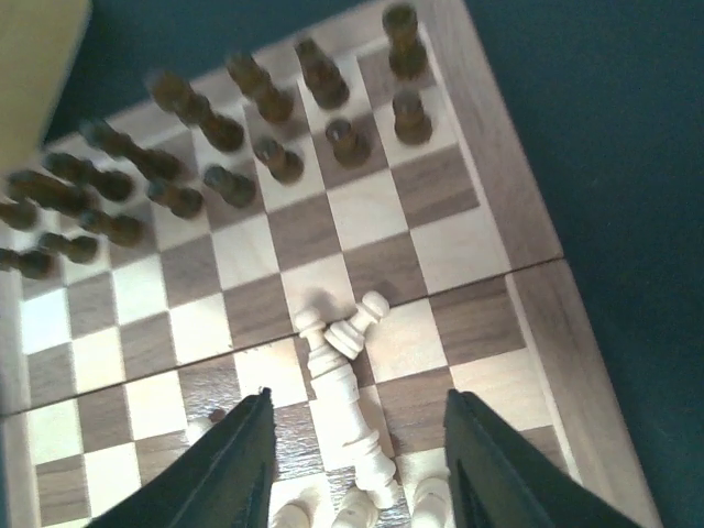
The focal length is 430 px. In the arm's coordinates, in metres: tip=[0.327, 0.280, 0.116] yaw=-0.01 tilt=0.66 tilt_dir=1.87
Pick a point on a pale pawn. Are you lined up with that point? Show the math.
Pale pawn: at (358, 510)
Going straight down, the gripper lands at: (405, 380)
Offset right in the picture ≈ -0.017 m
Offset up in the picture ≈ -0.046 m
Picture right, in the arm's axes = (cos(yaw), sin(yaw)) = (cos(-0.01), sin(-0.01)) = (1.000, -0.010)
Picture up, in the arm's axes = (-sin(yaw), cos(yaw)) = (0.010, 1.000)
Move = offset right · picture right + offset up · picture up = -0.017 · (1.000, -0.010) + (-0.046) · (0.010, 1.000) = (-0.017, -0.046) m
New position = tip + move = (0.327, 0.280) + (-0.017, -0.046) = (0.310, 0.234) m
Distance to move = √((-0.017)² + (-0.046)²) = 0.049 m
Lined up (within 0.02 m)? 0.049 ≥ 0.02, so no
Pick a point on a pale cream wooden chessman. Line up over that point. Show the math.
Pale cream wooden chessman: at (333, 380)
Going straight down, the gripper lands at: (405, 380)
Offset right in the picture ≈ -0.027 m
Offset up in the picture ≈ 0.001 m
Picture right, in the arm's axes = (cos(yaw), sin(yaw)) = (cos(-0.01), sin(-0.01)) = (1.000, -0.010)
Picture up, in the arm's axes = (-sin(yaw), cos(yaw)) = (0.010, 1.000)
Move = offset right · picture right + offset up · picture up = -0.027 · (1.000, -0.010) + 0.001 · (0.010, 1.000) = (-0.027, 0.001) m
New position = tip + move = (0.327, 0.280) + (-0.027, 0.001) = (0.300, 0.281) m
Distance to move = √((-0.027)² + 0.001²) = 0.027 m
Lined up before the move (within 0.02 m)? 0.027 ≥ 0.02, so no
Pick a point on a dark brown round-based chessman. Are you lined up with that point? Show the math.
Dark brown round-based chessman: at (407, 55)
Going straight down, the gripper lands at: (405, 380)
Offset right in the picture ≈ 0.006 m
Offset up in the picture ≈ 0.135 m
Picture right, in the arm's axes = (cos(yaw), sin(yaw)) = (cos(-0.01), sin(-0.01)) = (1.000, -0.010)
Picture up, in the arm's axes = (-sin(yaw), cos(yaw)) = (0.010, 1.000)
Move = offset right · picture right + offset up · picture up = 0.006 · (1.000, -0.010) + 0.135 · (0.010, 1.000) = (0.007, 0.135) m
New position = tip + move = (0.327, 0.280) + (0.007, 0.135) = (0.334, 0.415) m
Distance to move = √(0.007² + 0.135²) = 0.135 m
Lined up (within 0.02 m)? 0.135 ≥ 0.02, so no
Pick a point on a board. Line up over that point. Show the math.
Board: at (152, 336)
Going straight down, the gripper lands at: (405, 380)
Offset right in the picture ≈ -0.124 m
Offset up in the picture ≈ 0.018 m
Picture right, in the arm's axes = (cos(yaw), sin(yaw)) = (cos(-0.01), sin(-0.01)) = (1.000, -0.010)
Picture up, in the arm's axes = (-sin(yaw), cos(yaw)) = (0.010, 1.000)
Move = offset right · picture right + offset up · picture up = -0.124 · (1.000, -0.010) + 0.018 · (0.010, 1.000) = (-0.124, 0.019) m
New position = tip + move = (0.327, 0.280) + (-0.124, 0.019) = (0.203, 0.299) m
Distance to move = √((-0.124)² + 0.019²) = 0.125 m
Lined up before the move (within 0.02 m)? 0.125 ≥ 0.02, so no
